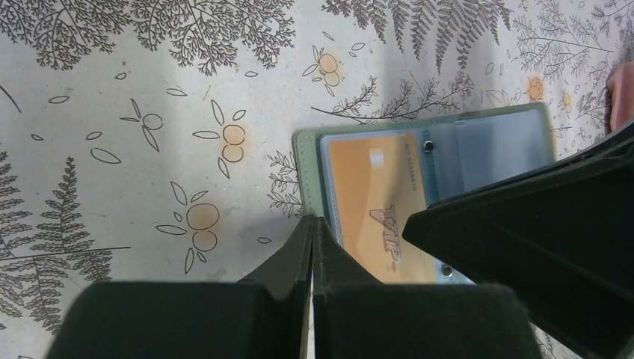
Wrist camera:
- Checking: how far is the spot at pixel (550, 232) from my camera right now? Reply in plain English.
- It's 11.1 centimeters away.
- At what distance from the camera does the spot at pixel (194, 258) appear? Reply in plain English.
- Maybe 12.9 centimeters.
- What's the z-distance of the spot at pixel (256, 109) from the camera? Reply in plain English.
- About 14.2 centimeters from the camera.
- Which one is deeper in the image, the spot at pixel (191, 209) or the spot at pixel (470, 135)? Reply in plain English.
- I'd go with the spot at pixel (470, 135).
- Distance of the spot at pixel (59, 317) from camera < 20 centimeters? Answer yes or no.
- yes
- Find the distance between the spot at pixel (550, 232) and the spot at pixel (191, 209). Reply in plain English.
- Somewhere around 13.3 centimeters.
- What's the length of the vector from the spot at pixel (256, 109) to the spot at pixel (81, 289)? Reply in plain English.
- Just about 9.4 centimeters.
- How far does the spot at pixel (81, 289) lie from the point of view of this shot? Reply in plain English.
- That's 11.2 centimeters.
